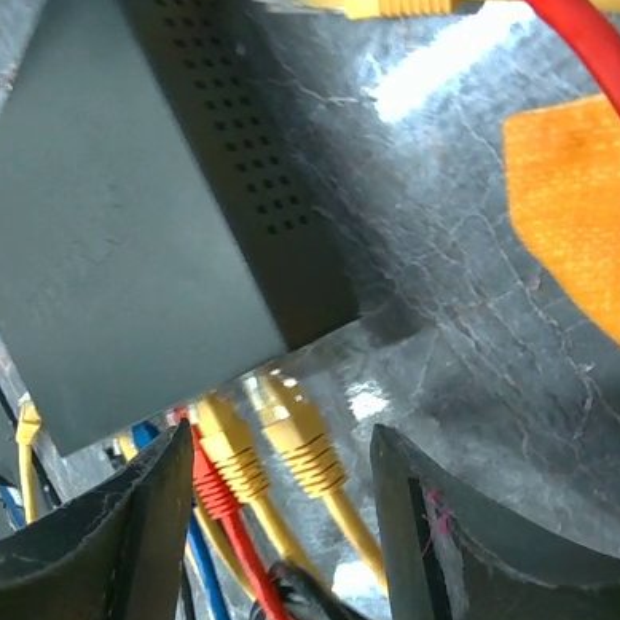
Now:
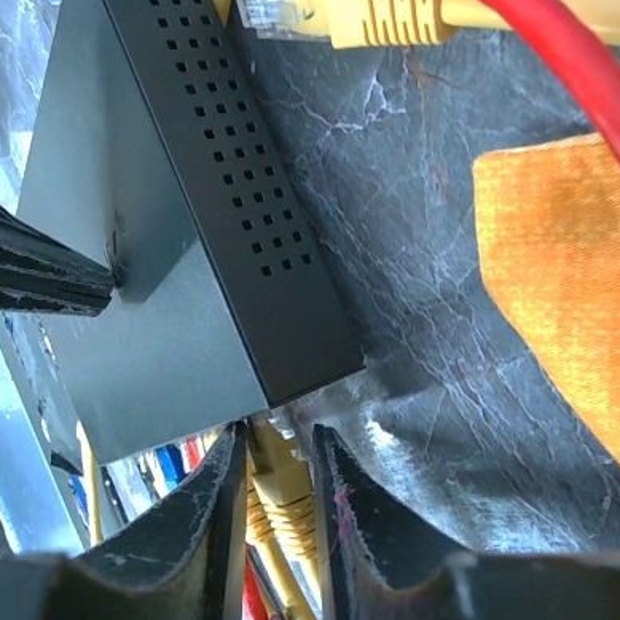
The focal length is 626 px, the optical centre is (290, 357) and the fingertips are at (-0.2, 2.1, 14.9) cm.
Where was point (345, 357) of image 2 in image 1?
[343, 309]
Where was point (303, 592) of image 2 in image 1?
[299, 538]
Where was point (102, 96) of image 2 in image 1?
[95, 73]
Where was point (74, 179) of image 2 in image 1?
[56, 157]
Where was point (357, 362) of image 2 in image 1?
[354, 313]
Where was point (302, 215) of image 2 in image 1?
[295, 183]
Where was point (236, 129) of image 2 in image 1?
[233, 103]
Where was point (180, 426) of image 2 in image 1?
[174, 392]
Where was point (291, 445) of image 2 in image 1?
[295, 391]
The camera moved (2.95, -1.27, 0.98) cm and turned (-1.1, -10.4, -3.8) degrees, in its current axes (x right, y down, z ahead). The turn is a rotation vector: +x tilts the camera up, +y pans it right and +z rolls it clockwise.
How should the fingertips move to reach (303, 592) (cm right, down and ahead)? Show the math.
In image 1: (299, 538)
Lens distortion: small
Without the rotation = (299, 538) rotated by (1.1, 10.4, 3.8) degrees = (402, 532)
Shift in x = 402 - 303 = 99 px
Pixels from centre = 402 - 290 = 112 px
Depth = (focal length × move right - pixels from centre × move ahead) / shift = (626 × 2.95 - 112 × 0.98) / 99 = (1846.7 - 109.76) / 99 = 1736.94 / 99 = 17.5 cm
Right of the camera = (x - centre x) × depth / focal length = (303 - 290) × 17.5 / 626 = 0.4 cm
Down from the camera = (y - centre y) × depth / focal length = (592 - 357) × 17.5 / 626 = 6.6 cm
From the fingertips = (right, down, depth) - fingertips = (0.4, 6.6, 17.5) - (-0.2, 2.1, 14.9) = (0.6, 4.5, 2.6) cm
Between the fingers? no
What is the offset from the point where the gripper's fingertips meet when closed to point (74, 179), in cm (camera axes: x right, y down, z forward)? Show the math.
In image 1: (56, 157)
Lens distortion: small
Without the rotation = (56, 157) rotated by (1.1, 10.4, 3.8) degrees = (191, 143)
Shift in x = 191 - 74 = 117 px
Pixels from centre = 191 - 290 = -99 px
Depth = (focal length × move right - pixels from centre × move ahead) / shift = (626 × 2.95 - (-99) × 0.98) / 117 = (1846.7 - (-97.02)) / 117 = 1943.72 / 117 = 16.6 cm
Right of the camera = (x - centre x) × depth / focal length = (74 - 290) × 16.6 / 626 = -5.7 cm
Down from the camera = (y - centre y) × depth / focal length = (179 - 357) × 16.6 / 626 = -4.7 cm
From the fingertips = (right, down, depth) - fingertips = (-5.7, -4.7, 16.6) - (-0.2, 2.1, 14.9) = (-5.5, -6.8, 1.7) cm
Between the fingers? no
